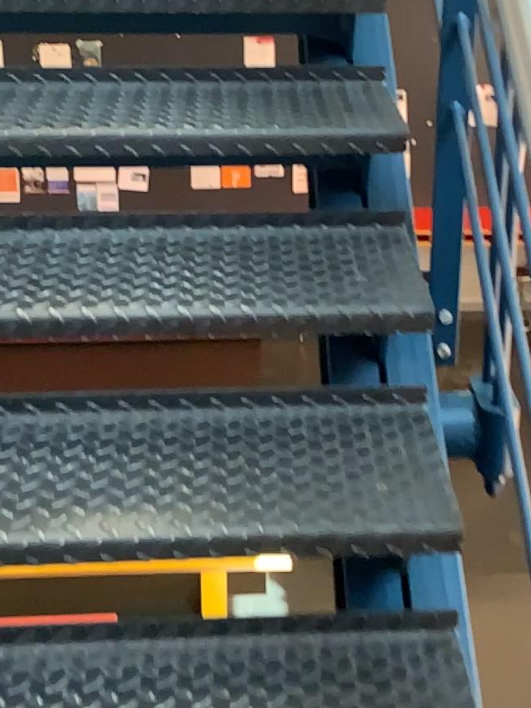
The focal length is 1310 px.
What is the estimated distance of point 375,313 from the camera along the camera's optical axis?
1854mm

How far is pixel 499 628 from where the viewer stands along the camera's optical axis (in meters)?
1.56

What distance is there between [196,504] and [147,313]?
0.29 meters

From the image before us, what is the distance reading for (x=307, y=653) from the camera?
167cm

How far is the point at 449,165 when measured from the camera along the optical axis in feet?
6.09

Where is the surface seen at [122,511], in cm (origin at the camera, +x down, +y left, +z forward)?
(19, 18, 167)

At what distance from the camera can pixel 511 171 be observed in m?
1.59

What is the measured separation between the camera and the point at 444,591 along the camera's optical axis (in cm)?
174

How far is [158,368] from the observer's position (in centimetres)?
185

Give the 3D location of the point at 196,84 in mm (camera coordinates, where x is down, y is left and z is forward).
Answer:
(-447, 115, 2157)

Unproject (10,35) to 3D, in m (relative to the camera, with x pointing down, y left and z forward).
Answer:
(-0.54, 0.43, 2.21)

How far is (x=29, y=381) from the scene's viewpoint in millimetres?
1837

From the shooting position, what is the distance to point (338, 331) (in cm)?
190
